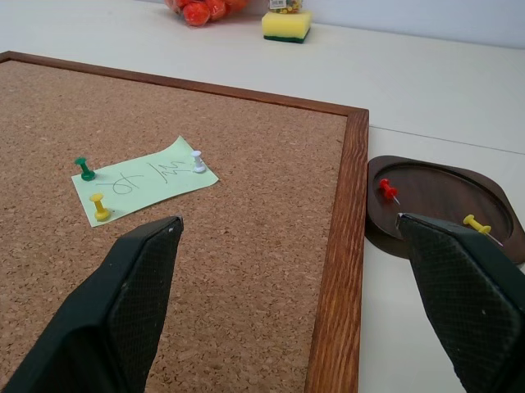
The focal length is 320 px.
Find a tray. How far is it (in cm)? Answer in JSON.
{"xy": [492, 205], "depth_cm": 19.8}
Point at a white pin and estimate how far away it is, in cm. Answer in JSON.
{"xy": [196, 160], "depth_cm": 20.2}
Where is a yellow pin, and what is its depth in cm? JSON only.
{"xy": [99, 208], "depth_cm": 16.9}
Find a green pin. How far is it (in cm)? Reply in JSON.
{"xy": [83, 168], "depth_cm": 19.0}
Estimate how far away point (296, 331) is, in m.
0.128
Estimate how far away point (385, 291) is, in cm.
15.2
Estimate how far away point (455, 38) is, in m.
0.555
